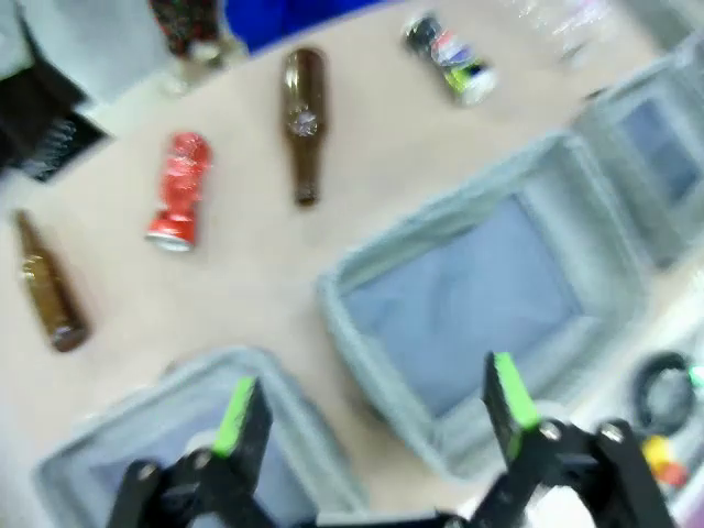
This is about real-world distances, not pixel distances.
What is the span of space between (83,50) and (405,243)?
1.737m

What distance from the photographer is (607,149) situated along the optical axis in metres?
0.395

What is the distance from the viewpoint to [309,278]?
406 mm

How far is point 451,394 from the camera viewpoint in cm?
38.1

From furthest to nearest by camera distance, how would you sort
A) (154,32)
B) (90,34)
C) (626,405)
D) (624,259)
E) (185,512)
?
(154,32)
(90,34)
(626,405)
(624,259)
(185,512)

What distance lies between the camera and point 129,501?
0.076 metres

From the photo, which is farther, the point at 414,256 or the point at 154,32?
the point at 154,32

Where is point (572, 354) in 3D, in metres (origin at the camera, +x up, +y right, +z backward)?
(-0.093, 0.241, -0.385)

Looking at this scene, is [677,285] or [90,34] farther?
[90,34]

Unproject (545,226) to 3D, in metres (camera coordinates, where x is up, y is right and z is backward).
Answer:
(0.050, 0.221, -0.419)

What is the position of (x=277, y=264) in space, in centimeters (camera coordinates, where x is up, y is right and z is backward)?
(0.6, -7.6, -40.7)

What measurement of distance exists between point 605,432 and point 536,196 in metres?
0.380

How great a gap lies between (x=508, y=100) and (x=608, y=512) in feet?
1.679

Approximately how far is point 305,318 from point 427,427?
0.534 ft

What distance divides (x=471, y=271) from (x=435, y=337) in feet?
0.266

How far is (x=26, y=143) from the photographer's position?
71.1 centimetres

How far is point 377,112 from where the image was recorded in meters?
0.453

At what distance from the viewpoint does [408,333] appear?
39.2 centimetres

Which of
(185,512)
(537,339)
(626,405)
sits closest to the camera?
(185,512)

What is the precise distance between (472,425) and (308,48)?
444mm

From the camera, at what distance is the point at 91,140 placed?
36.71 inches

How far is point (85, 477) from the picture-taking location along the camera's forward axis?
0.321 meters

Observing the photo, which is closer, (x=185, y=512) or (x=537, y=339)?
(x=185, y=512)
